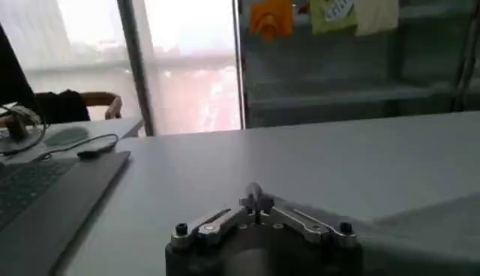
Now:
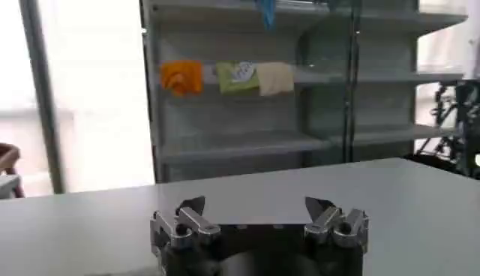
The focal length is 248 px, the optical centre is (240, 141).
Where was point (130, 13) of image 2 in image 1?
out of view
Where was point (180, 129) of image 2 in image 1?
[260, 76]
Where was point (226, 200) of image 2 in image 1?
[353, 144]
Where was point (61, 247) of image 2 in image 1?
[218, 176]
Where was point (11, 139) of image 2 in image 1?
[111, 87]
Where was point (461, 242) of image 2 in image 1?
out of view
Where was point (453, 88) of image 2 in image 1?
out of view
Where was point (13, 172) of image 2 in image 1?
[120, 116]
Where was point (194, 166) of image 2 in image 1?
[273, 114]
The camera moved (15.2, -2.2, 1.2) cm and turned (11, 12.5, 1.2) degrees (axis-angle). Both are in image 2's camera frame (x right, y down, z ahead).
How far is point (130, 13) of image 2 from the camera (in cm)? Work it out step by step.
Match in image 1: out of view, so can't triangulate
Estimated depth ≈ 151.9 cm
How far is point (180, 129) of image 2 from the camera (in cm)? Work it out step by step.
Match in image 1: (260, 76)
Lens distortion: small
Without the rotation = (260, 76) rotated by (-11, -12.5, -1.2) degrees = (205, 125)
Shift in x = 205 − 180 = 25 px
Pixels from centre = 205 − 240 = -35 px
Depth = (focal length × move right − pixels from centre × move ahead) / shift = (248 × 15.2 − (-35) × 1.2) / 25 = (3769.6 − (-42)) / 25 = 3811.6 / 25 = 152.5 cm
